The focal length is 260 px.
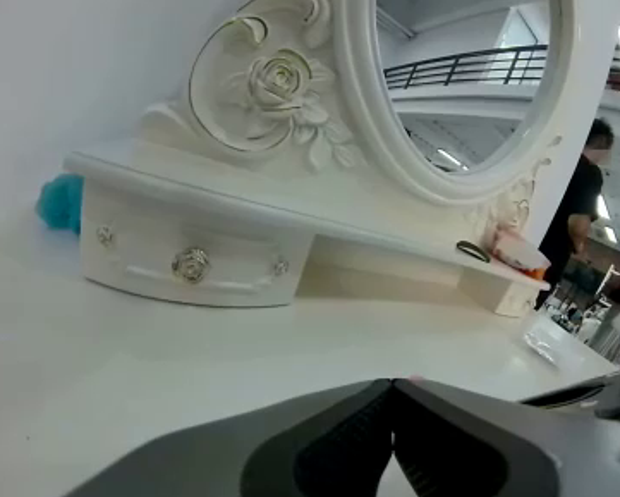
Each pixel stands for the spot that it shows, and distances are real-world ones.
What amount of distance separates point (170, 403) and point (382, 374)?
0.144 m

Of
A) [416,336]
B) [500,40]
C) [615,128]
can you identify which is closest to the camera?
[416,336]

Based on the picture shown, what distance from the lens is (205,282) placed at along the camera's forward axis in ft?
0.633

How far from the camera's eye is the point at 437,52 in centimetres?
382.7

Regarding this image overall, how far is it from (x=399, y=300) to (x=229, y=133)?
28.2 centimetres

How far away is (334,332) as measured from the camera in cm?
22.2

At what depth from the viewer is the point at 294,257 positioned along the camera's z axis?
21.8 centimetres

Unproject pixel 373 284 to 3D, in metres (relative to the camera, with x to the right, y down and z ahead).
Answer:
(0.086, 0.050, 0.348)

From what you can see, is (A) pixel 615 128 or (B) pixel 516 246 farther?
(A) pixel 615 128

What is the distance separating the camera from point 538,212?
1.616 feet

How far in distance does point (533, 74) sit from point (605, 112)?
1.312m

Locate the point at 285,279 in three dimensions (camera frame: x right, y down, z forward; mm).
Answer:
(-21, 26, 224)

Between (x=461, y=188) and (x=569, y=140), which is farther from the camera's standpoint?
(x=569, y=140)

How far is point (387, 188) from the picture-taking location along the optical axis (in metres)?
0.342

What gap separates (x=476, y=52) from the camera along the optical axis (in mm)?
3005

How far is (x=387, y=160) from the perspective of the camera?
313 mm

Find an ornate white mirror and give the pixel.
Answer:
(462, 9)

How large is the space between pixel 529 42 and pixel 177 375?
4900mm
